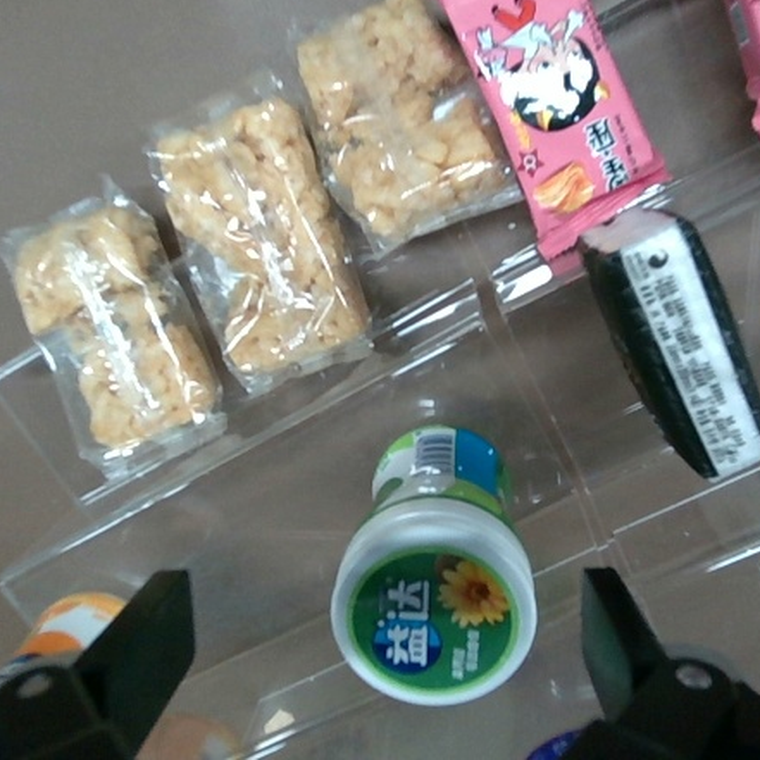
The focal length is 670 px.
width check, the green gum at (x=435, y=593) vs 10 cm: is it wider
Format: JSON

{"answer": false}

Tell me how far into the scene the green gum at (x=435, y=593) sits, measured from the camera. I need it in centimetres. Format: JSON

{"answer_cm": 17.4}

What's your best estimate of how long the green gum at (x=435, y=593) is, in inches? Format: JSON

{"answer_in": 3.7}

